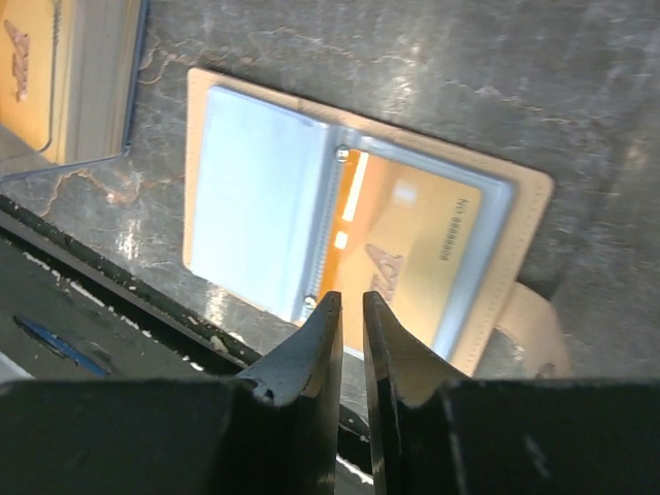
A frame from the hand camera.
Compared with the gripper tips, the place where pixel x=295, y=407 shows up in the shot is lower.
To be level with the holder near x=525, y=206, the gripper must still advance 2.9 centimeters.
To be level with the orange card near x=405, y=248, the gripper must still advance 3.0 centimeters.
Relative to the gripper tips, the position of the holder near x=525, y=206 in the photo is higher.
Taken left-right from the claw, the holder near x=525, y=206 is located 6.1 centimeters right.
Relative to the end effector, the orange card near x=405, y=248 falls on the right.
